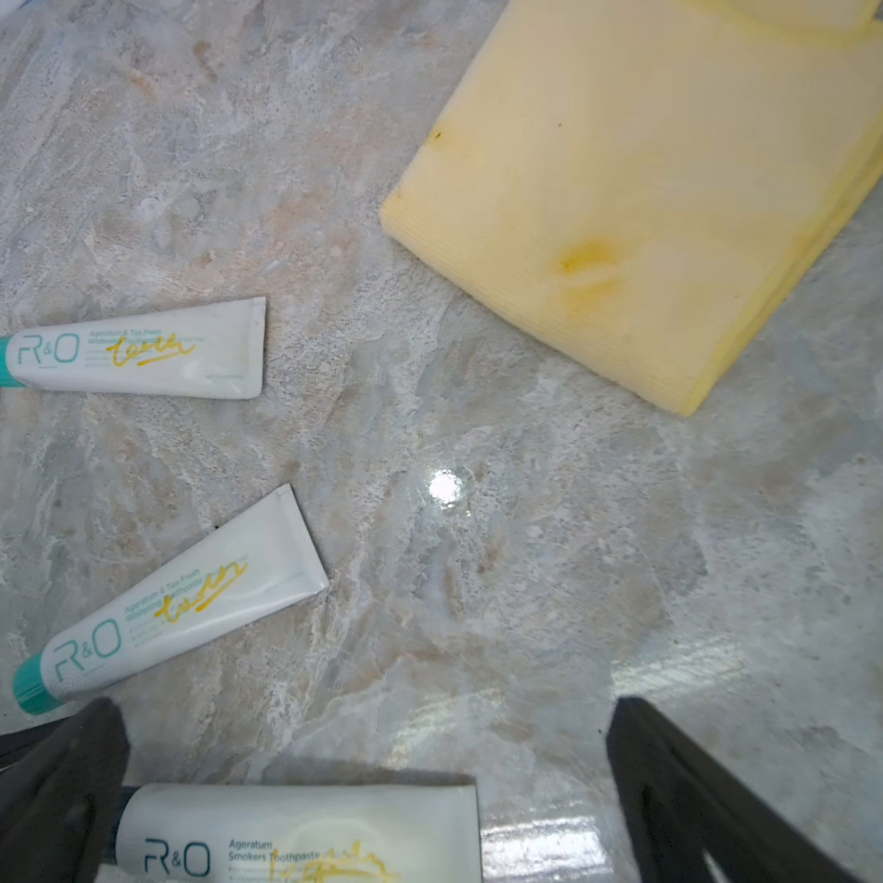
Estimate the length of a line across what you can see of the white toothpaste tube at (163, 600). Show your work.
Actual span ≈ 15.3 cm
Edges: (20, 666), (308, 535)
Span in pixels = √((308 − 20)² + (666 − 535)²) = 316 px
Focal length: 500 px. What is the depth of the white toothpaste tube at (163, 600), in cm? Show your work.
Depth = focal length × actual span / span in pixels = 500 × 15.3 / 316 = 24.2 cm
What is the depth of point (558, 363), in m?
0.22
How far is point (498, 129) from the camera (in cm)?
21.3
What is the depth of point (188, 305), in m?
0.28
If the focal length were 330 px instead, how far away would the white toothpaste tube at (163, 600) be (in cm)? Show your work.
Depth = focal length × actual span / span in pixels = 330 × 15.3 / 316 = 16.0 cm
